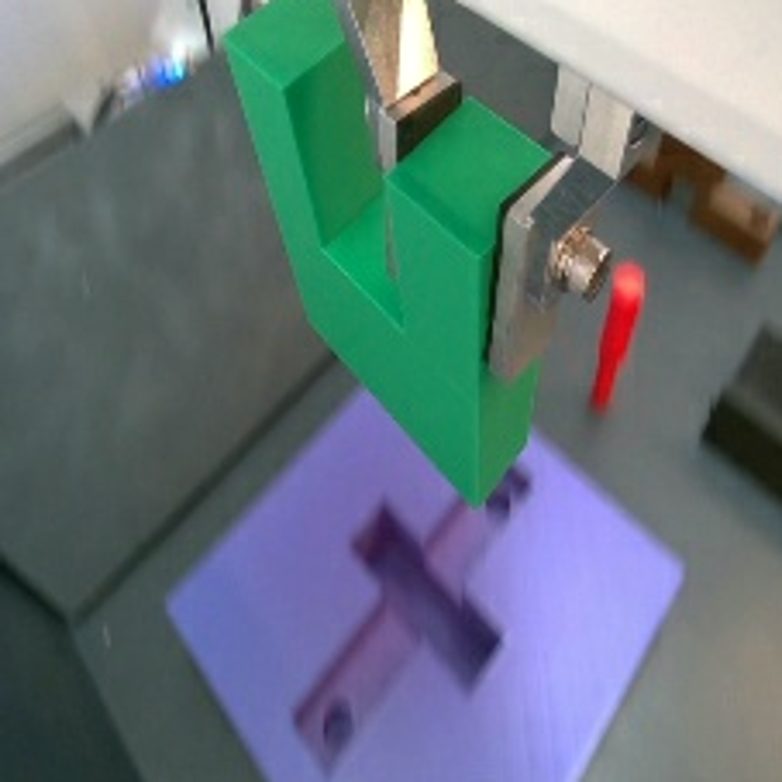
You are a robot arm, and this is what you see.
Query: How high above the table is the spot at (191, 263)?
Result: Approximately 9.3cm.
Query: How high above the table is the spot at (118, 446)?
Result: Approximately 5.1cm.
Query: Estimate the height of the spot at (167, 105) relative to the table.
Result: Approximately 16.0cm.
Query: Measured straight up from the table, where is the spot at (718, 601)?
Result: Approximately 0.0cm.
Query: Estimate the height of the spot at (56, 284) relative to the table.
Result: Approximately 12.6cm.
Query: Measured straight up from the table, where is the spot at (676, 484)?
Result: Approximately 0.0cm.
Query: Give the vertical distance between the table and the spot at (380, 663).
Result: Approximately 3.3cm.
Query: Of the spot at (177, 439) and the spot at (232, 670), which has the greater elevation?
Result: The spot at (232, 670).
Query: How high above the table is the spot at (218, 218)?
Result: Approximately 10.2cm.
